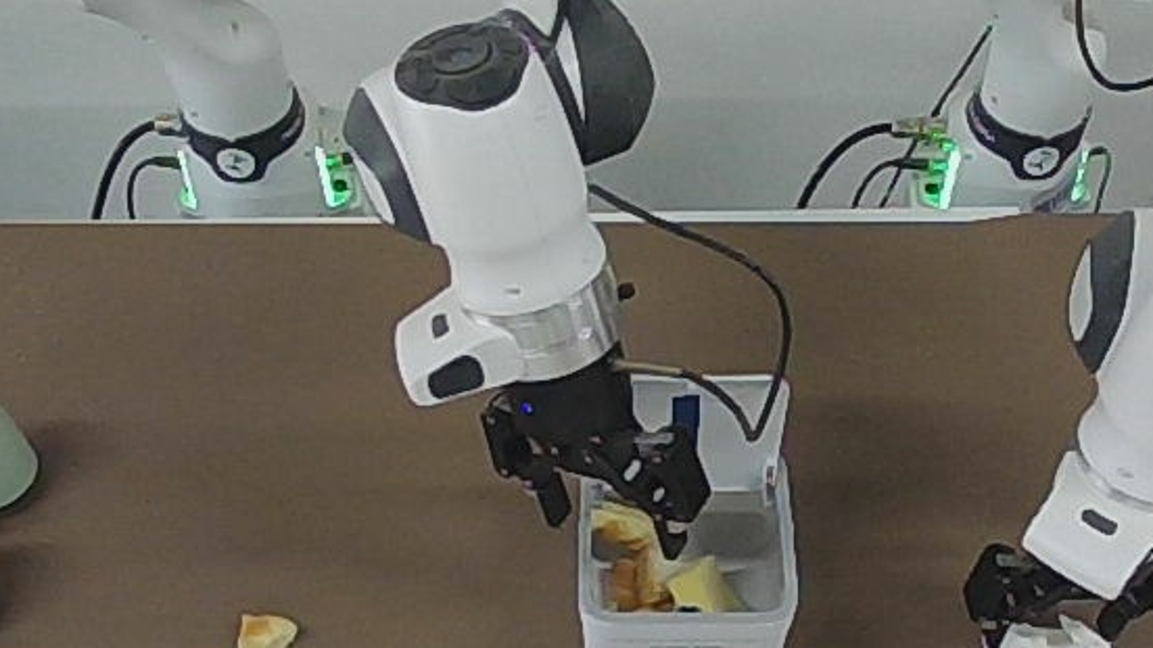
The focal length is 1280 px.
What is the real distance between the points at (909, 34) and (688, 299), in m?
0.880
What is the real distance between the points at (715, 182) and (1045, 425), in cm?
105.5
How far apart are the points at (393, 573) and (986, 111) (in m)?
0.772
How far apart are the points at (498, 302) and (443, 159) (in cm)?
8.5
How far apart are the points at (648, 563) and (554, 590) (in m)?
0.083
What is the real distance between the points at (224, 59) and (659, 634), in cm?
71.2
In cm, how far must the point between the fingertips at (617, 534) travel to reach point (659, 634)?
7.8
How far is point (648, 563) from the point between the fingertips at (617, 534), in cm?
11.4
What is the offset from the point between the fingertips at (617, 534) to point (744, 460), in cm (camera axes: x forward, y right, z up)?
7.4, 9.1, 4.9
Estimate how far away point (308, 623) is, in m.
0.980
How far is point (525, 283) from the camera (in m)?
0.675
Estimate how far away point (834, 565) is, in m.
1.020
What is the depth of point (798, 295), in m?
1.192
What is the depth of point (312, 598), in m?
0.993
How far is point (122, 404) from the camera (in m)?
1.100
